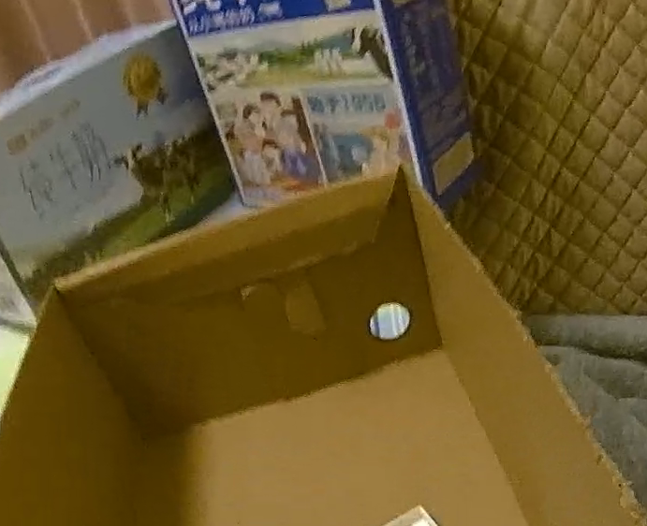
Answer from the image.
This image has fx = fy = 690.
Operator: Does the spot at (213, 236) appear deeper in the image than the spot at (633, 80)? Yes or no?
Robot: No.
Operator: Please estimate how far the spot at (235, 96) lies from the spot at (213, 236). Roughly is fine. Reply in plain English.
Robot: The estimated distance from the spot at (213, 236) to the spot at (235, 96) is 290 millimetres.
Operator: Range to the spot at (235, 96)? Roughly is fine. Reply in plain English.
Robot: From the viewpoint of this photo, the spot at (235, 96) is 632 millimetres away.
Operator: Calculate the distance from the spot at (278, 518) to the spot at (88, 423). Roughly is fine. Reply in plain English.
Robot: The estimated distance from the spot at (88, 423) to the spot at (278, 518) is 117 millimetres.
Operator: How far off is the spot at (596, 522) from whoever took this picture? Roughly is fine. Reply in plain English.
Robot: Along the camera's viewing axis, the spot at (596, 522) is 188 millimetres out.
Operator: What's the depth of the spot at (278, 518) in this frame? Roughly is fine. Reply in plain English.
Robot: The spot at (278, 518) lies at roughly 356 millimetres from the camera.
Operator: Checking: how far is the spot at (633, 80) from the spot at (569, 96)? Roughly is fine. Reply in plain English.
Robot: The real-world distance between the spot at (633, 80) and the spot at (569, 96) is approximately 73 millimetres.
